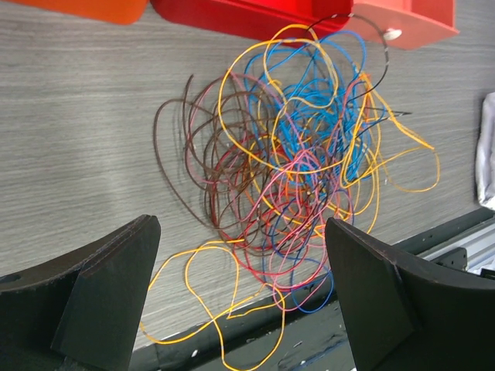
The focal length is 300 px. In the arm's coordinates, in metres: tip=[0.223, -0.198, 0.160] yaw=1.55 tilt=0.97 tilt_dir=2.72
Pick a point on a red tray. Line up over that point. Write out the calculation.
Red tray: pixel (257, 19)
Going straight down, the gripper lands at: (163, 205)
Offset right in the picture ≈ 0.070 m
Offset up in the picture ≈ 0.165 m
Picture right, in the arm's axes = (cos(yaw), sin(yaw)) = (cos(1.55), sin(1.55)) = (0.021, 1.000)
Picture up, in the arm's axes = (-sin(yaw), cos(yaw)) = (-1.000, 0.021)
Move = offset right · picture right + offset up · picture up = 0.070 · (0.021, 1.000) + 0.165 · (-1.000, 0.021) = (-0.164, 0.073) m
Target = tip + move = (0.223, -0.198) + (-0.164, 0.073) = (0.059, -0.125) m
Distance to move = √((-0.164)² + 0.073²) = 0.180 m
Already lined up (within 0.02 m)? 0.180 ≥ 0.02, so no
